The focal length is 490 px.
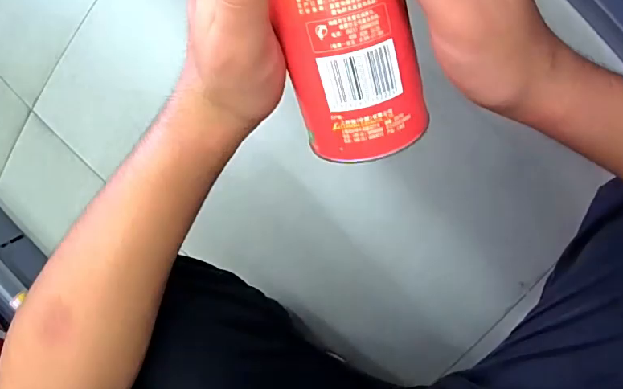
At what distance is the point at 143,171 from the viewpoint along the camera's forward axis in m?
0.252

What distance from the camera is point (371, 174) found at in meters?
0.688

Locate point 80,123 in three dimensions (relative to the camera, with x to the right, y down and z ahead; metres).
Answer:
(-0.364, -0.111, 0.712)

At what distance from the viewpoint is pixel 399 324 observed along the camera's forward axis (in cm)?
72.2

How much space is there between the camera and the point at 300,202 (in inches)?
27.63

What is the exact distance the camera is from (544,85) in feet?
0.681

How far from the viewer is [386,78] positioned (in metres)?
0.223

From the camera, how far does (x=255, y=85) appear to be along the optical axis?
0.226 meters

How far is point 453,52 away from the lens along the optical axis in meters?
0.196

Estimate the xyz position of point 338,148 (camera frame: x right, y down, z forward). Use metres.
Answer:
(0.014, -0.023, 0.246)

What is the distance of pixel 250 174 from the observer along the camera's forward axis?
70.2cm

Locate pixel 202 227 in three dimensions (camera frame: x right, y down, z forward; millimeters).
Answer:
(-161, 48, 719)

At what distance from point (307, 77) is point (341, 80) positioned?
1.8cm

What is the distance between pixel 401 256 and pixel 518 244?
6.90 inches

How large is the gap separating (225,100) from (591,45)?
0.588 metres

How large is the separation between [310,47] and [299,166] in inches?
18.87

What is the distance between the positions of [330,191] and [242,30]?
50.5cm
